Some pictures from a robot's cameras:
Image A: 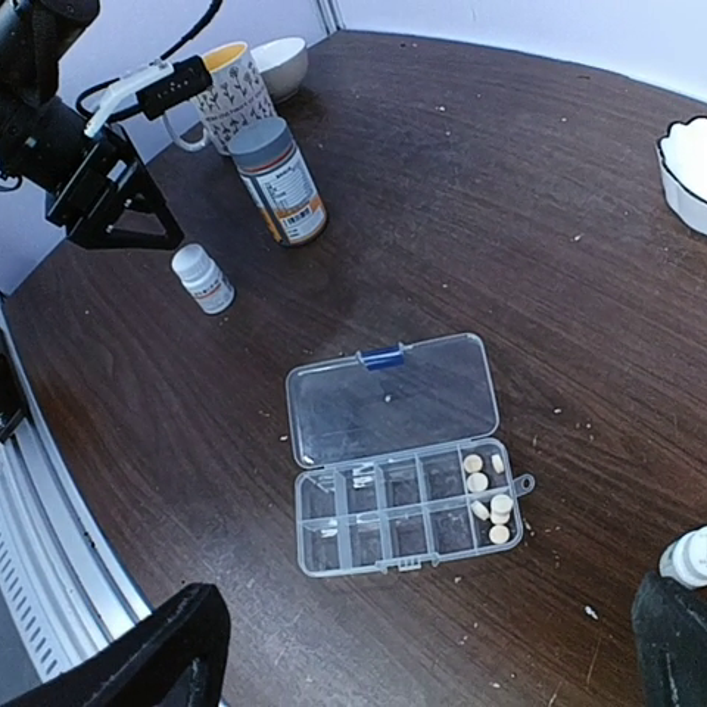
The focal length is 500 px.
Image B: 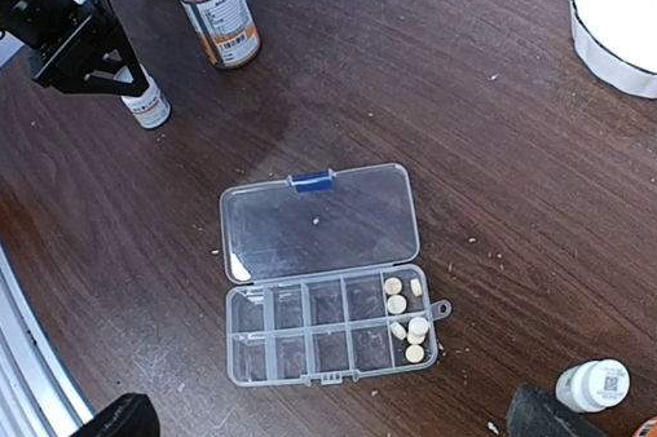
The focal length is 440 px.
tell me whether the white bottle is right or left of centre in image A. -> Left.
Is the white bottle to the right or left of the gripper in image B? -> Right.
